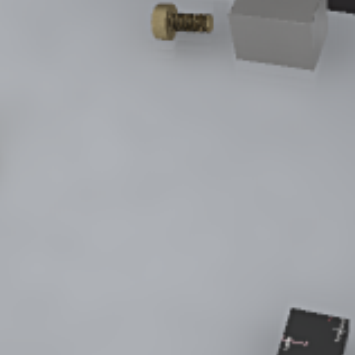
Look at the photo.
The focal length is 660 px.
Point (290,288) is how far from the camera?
Point (290,288) has a depth from the camera of 0.387 m.
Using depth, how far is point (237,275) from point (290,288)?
The distance separating point (237,275) and point (290,288) is roughly 0.035 m.
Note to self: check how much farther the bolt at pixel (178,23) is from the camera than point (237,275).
The depth gap between point (237,275) and the farther bolt at pixel (178,23) is 0.122 m.
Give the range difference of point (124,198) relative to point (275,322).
The depth of point (124,198) minus the depth of point (275,322) comes out to 0.076 m.
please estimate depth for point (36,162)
From the lens, point (36,162) is about 0.489 m away.
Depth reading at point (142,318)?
Point (142,318) is at a depth of 0.396 m.
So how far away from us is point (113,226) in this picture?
The distance between the camera and point (113,226) comes out to 0.441 m.
